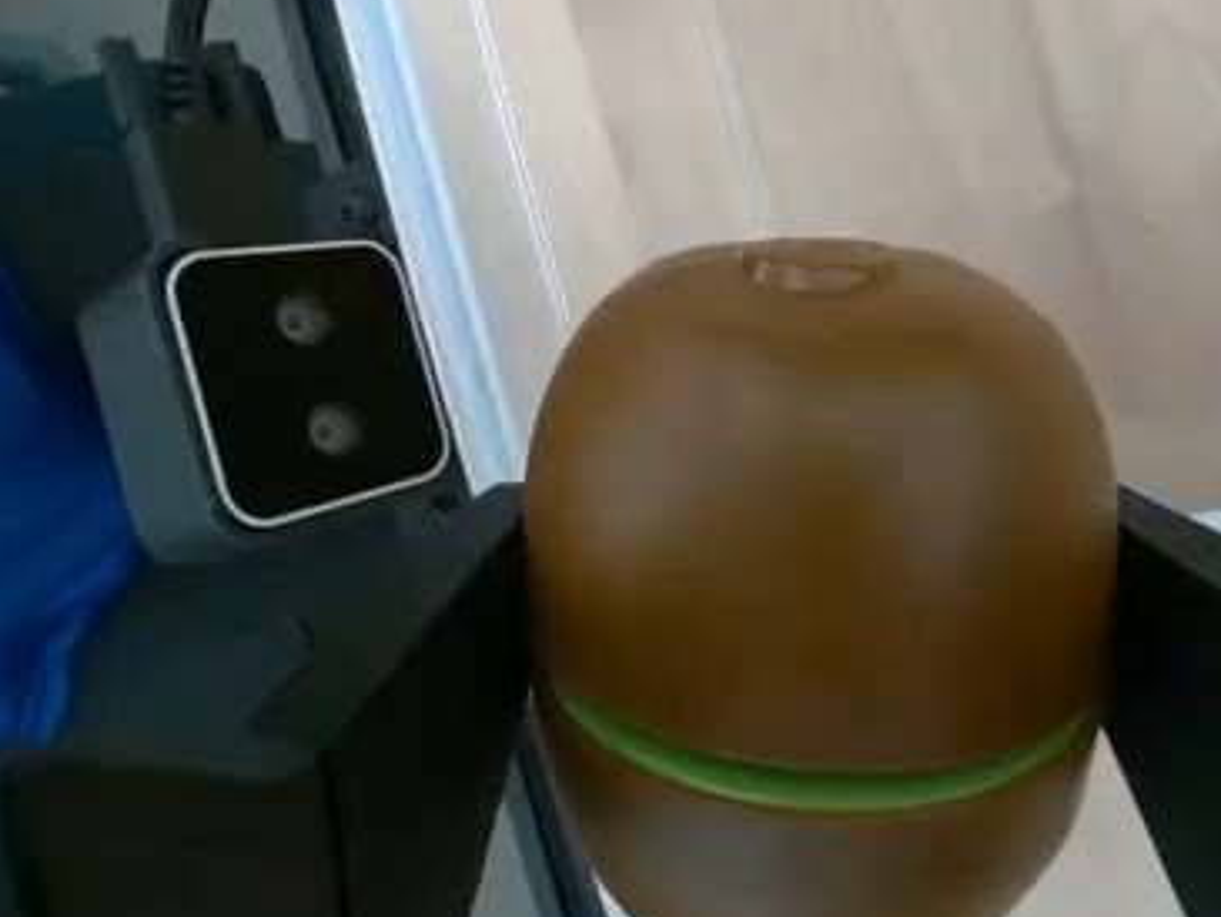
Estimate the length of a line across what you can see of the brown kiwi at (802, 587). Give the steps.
True size ≈ 4.8 cm
Endpoints: (533, 587), (1112, 587)
Size in the image = 1112 − 533 = 579 px
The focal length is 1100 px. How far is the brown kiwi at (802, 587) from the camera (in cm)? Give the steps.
Distance = focal length × true size ÷ size in the image = 1100 × 4.8 ÷ 579 = 9.1 cm
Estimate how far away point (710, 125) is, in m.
0.165
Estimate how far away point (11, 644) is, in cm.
57.3
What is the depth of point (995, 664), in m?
0.084
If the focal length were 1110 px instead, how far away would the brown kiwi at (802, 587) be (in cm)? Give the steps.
Distance = focal length × true size ÷ size in the image = 1110 × 4.8 ÷ 579 = 9.2 cm
